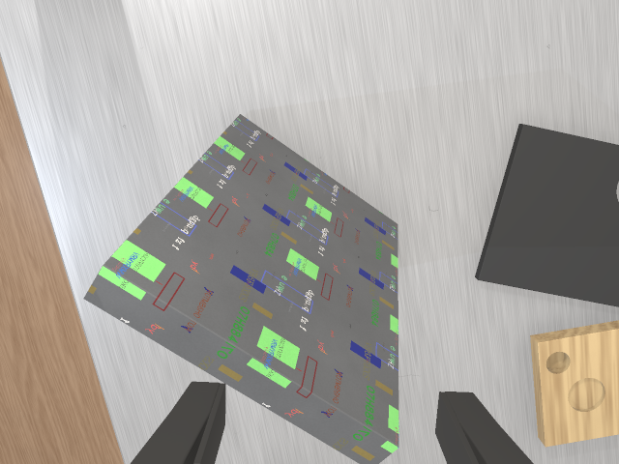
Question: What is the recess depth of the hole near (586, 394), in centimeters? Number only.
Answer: 0.4

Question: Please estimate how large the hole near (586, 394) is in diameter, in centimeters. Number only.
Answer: 3.2

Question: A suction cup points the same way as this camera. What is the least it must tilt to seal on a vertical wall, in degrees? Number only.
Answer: 76

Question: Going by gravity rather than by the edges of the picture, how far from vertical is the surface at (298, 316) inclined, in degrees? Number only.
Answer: 18

